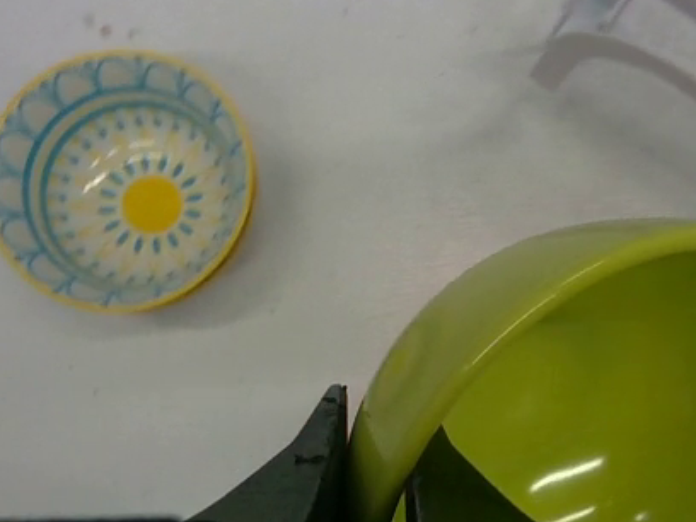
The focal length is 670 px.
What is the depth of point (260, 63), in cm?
37.4
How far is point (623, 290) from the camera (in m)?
0.15
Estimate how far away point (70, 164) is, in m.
0.33
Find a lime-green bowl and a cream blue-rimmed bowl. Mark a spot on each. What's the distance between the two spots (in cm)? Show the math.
Lime-green bowl: pixel (647, 377), depth ~ 16.1 cm
Cream blue-rimmed bowl: pixel (120, 168), depth ~ 34.4 cm
Gap in the image plane ~ 23.0 cm
Depth gap = 34.4 - 16.1 = 18.3 cm
Total distance = sqrt(gap in the image plane**2 + depth gap**2) = sqrt(23.0**2 + 18.3**2) = 29.4 cm
